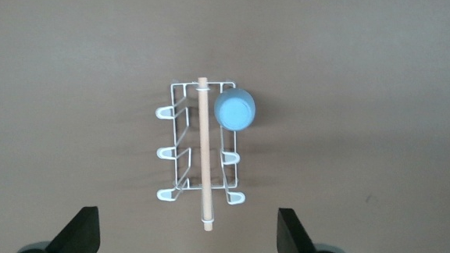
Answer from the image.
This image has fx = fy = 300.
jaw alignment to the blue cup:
5.4 cm to the right, then 4.6 cm up
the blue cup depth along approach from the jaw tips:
33.2 cm
